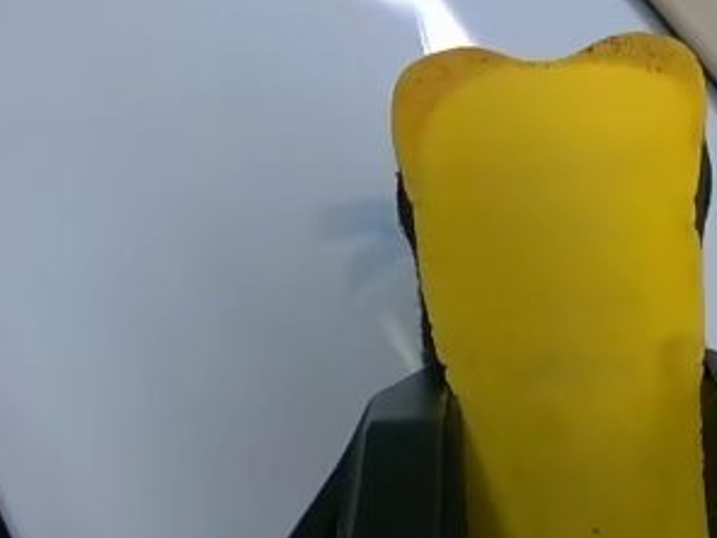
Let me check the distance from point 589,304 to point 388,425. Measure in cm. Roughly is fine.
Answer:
It comes to 2 cm.
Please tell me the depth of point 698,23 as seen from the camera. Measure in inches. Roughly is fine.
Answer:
That's 9 in.
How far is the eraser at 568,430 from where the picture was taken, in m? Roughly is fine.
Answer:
Depth: 0.09 m.
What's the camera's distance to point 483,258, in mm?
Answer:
90 mm.
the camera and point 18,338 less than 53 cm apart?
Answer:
Yes
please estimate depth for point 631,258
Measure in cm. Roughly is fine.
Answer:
Maybe 9 cm.
